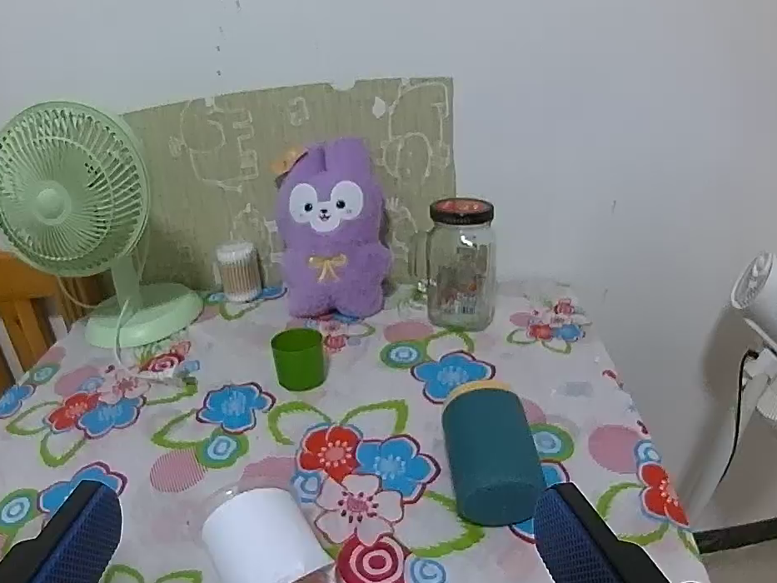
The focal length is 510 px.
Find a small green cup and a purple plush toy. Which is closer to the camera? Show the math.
Small green cup: pixel (299, 350), depth: about 53.6 cm
Purple plush toy: pixel (331, 203), depth: about 60.4 cm
Comparison: 53.6 < 60.4
Closer to the camera: small green cup
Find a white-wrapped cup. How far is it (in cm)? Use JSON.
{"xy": [276, 572], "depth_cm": 25.7}
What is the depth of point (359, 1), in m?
0.541
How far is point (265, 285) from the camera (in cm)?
75.7
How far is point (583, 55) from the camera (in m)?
0.526
